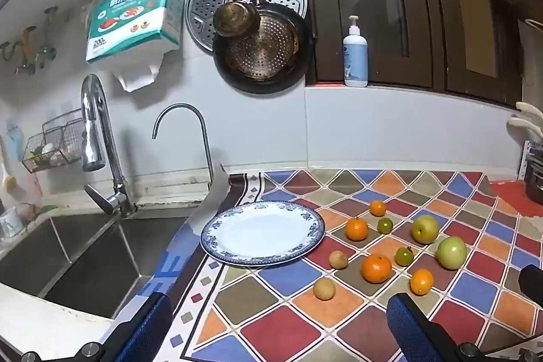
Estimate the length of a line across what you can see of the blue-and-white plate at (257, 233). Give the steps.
Real size ≈ 21.7 cm
Opposite edges: (201, 241), (325, 226)
Size in pixels = √((325 − 201)² + (241 − 226)²) = 125 px
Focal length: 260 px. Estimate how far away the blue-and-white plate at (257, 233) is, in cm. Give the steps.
Depth = focal length × real size / size in pixels = 260 × 21.7 / 125 = 45.1 cm
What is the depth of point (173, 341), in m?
0.267
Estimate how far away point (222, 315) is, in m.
0.306
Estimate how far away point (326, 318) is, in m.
0.291
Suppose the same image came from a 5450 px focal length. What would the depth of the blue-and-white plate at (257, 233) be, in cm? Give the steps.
Depth = focal length × real size / size in pixels = 5450 × 21.7 / 125 = 946.1 cm
